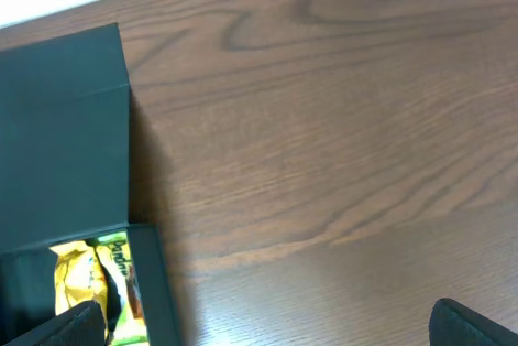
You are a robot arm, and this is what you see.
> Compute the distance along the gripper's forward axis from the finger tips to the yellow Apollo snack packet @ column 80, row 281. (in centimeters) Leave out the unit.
22.7
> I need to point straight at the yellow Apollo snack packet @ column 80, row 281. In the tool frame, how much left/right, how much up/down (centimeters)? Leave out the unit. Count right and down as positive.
(-19.1, 16.3)
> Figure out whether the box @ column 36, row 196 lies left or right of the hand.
left
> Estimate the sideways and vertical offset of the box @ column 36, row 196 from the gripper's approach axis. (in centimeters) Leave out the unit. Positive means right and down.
(-22.7, 7.6)
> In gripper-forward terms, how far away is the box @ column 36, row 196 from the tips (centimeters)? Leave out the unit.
25.0
